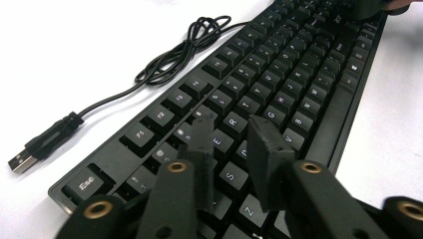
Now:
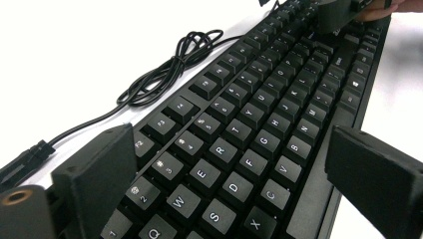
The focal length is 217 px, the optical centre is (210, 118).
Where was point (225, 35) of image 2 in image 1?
[233, 21]
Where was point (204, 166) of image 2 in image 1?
[219, 135]
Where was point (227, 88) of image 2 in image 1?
[237, 68]
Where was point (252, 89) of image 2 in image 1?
[260, 70]
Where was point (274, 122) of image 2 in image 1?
[280, 100]
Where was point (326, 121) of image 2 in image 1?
[327, 100]
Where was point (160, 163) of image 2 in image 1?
[180, 131]
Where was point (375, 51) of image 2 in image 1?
[374, 38]
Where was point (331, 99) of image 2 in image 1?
[332, 80]
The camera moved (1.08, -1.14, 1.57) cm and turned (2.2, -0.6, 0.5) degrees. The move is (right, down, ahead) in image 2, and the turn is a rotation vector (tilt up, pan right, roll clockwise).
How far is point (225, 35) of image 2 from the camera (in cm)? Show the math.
In image 1: (233, 21)
Lens distortion: small
Without the rotation = (233, 21) rotated by (-2.2, 0.6, -0.5) degrees = (234, 31)
Shift in x = 234 − 225 = 9 px, too small to triangulate
Depth ≈ 24.8 cm
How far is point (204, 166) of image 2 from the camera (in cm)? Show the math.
In image 1: (219, 135)
Lens distortion: small
Without the rotation = (219, 135) rotated by (-2.2, 0.6, -0.5) degrees = (222, 143)
Shift in y = 143 − 166 = -23 px
Pixels from centre = 143 − 118 = 25 px
Depth = (focal length × move down − pixels from centre × move ahead) ÷ shift = (217 × (-1.14) − 25 × 1.57) ÷ (-23) = (-247.38 − 39.25) ÷ (-23) = -286.63 ÷ (-23) = 12.5 cm
